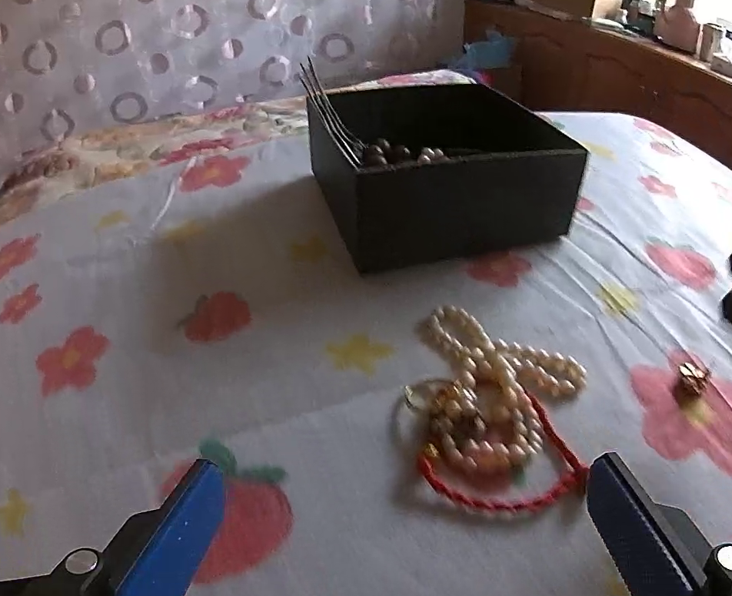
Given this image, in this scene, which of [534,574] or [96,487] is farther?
[96,487]

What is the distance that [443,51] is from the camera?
2012 mm

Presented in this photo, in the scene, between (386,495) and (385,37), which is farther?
(385,37)

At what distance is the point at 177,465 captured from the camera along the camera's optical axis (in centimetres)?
15.4

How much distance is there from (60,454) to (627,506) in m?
0.196

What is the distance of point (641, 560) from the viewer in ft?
0.225

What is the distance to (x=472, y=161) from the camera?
0.202 meters

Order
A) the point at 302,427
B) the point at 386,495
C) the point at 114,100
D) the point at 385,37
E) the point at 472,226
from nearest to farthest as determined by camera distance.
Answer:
the point at 386,495
the point at 302,427
the point at 472,226
the point at 114,100
the point at 385,37

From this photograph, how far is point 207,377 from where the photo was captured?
0.186 metres

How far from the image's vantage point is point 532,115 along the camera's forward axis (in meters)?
0.256

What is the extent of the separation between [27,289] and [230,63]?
1.829m

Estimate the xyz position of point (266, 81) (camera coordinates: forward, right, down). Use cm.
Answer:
(185.6, -43.9, -93.0)

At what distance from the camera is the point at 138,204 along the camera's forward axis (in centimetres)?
30.3

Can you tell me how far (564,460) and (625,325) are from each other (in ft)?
0.279

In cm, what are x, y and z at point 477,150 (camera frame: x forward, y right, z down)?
(30.7, 7.4, -10.2)

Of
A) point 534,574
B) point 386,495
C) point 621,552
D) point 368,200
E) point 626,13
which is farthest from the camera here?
point 626,13

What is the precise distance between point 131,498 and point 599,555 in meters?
0.162

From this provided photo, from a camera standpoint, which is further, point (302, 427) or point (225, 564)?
point (302, 427)

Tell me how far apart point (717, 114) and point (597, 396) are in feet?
4.439

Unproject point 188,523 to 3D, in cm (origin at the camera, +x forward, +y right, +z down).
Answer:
(8.7, -3.8, 4.6)

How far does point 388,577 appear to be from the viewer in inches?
4.87

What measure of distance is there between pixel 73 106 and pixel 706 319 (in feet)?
6.896

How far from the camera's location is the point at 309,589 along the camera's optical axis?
0.121 meters
